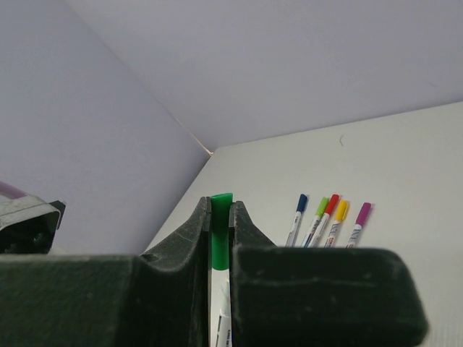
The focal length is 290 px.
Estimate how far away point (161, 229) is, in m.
0.834
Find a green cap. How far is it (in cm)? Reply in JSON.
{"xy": [221, 202], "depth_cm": 14.5}
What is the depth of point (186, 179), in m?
0.972
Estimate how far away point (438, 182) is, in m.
0.410
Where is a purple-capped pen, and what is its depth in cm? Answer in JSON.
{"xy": [365, 209], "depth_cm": 44.6}
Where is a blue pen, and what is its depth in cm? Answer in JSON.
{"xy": [302, 199], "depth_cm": 54.8}
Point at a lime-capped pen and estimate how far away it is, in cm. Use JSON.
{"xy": [325, 200], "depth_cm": 50.9}
